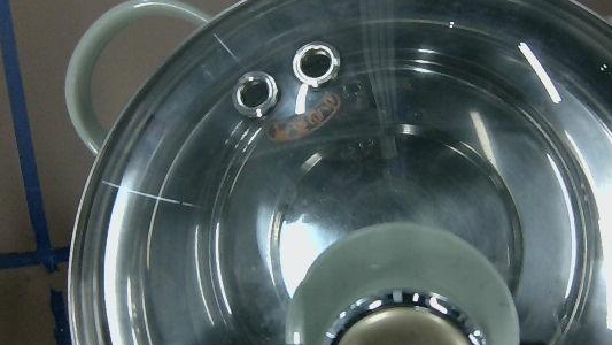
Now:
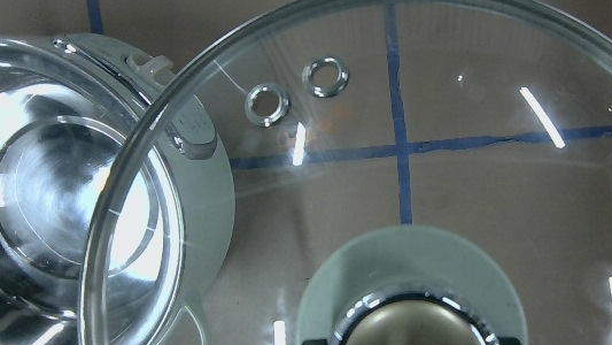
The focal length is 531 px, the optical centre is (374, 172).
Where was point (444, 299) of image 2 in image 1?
moved
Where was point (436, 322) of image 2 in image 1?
moved
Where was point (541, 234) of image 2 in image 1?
out of view
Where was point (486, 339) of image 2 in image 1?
moved
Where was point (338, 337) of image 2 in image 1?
moved
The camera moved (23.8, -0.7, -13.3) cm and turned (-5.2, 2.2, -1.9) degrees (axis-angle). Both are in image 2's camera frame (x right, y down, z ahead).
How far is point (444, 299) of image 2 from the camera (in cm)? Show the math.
In image 1: it moved, so can't triangulate
Depth by eye ≈ 13.9 cm
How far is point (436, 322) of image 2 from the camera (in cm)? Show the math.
In image 1: it moved, so can't triangulate
Depth by eye ≈ 13.7 cm
